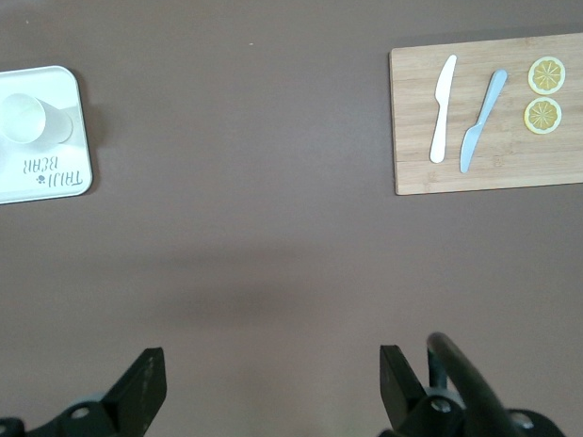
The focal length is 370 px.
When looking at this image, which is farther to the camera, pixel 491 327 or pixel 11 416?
pixel 11 416

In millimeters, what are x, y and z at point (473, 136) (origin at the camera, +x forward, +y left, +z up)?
(591, -299, 135)

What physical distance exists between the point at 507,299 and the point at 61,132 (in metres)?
0.823

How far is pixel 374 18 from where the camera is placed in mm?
595

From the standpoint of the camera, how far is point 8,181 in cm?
64.8

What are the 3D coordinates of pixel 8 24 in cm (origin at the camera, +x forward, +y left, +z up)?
(62.5, 48.1, 33.2)

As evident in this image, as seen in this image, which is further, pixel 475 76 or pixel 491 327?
pixel 491 327

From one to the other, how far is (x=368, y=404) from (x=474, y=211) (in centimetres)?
39.2

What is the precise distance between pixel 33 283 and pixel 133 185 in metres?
0.263

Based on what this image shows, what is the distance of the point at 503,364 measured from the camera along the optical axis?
0.637 m

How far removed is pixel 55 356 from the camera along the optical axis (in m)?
0.674

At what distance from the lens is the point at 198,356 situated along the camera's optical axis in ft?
2.171

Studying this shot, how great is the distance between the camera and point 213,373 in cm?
66.3

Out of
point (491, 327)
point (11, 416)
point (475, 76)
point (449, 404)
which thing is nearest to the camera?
point (449, 404)

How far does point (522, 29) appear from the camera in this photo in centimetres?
58.4

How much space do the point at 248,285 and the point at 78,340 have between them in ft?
1.094

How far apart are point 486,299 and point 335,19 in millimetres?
543

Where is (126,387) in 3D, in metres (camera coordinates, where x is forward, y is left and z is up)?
(0.118, 0.053, -0.055)

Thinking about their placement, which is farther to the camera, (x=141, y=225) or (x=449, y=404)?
(x=141, y=225)

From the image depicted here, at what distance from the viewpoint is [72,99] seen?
2.056 ft

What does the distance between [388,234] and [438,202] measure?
0.329 ft

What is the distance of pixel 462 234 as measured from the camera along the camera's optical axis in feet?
2.032

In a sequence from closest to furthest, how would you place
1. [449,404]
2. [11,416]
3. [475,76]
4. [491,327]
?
[449,404] < [475,76] < [491,327] < [11,416]
